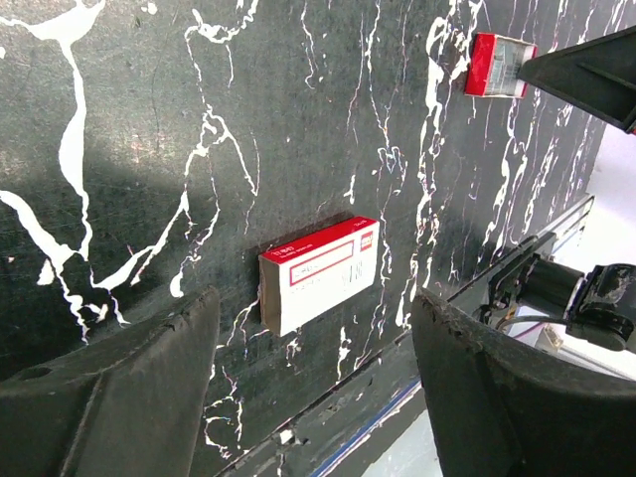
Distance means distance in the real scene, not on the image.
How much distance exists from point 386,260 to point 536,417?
0.691 feet

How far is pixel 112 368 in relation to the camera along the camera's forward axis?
7.6 cm

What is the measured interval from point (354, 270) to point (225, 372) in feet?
0.260

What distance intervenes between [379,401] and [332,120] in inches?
9.39

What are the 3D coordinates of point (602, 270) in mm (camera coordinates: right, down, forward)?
(314, 36, 468)

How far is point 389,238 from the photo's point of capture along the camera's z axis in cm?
26.6

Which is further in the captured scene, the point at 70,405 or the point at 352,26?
the point at 352,26

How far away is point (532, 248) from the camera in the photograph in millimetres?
520

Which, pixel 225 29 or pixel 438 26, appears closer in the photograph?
pixel 225 29

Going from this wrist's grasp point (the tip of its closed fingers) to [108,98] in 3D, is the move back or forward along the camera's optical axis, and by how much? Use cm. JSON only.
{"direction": "back", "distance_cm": 2.6}

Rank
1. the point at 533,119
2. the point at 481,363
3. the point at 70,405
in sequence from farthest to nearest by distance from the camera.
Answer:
the point at 533,119
the point at 481,363
the point at 70,405

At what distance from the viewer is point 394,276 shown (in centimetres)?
28.7

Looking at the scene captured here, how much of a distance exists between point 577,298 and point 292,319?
418 mm

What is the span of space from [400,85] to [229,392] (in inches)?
6.93

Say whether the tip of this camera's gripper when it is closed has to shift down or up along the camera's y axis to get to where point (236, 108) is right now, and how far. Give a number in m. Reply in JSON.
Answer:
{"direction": "up", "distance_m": 0.066}

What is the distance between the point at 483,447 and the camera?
0.268ft

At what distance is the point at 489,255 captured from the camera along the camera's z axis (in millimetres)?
422

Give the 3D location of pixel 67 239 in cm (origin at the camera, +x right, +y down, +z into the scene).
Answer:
(-7.5, 0.0, 12.7)

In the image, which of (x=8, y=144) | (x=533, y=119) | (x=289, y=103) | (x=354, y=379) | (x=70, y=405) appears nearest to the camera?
(x=70, y=405)

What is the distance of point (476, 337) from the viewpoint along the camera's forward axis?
9.5cm

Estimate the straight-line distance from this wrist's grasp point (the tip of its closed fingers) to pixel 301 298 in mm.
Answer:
47

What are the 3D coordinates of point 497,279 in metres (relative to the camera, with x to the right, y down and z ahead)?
(0.193, 0.044, 0.459)

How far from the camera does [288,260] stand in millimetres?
182

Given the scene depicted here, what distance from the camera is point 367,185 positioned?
23.1cm

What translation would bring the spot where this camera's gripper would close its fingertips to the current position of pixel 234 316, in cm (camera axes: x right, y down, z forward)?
(-3.5, 1.5, 3.9)

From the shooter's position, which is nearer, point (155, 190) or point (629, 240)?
point (155, 190)

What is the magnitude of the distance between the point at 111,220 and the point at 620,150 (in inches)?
29.47
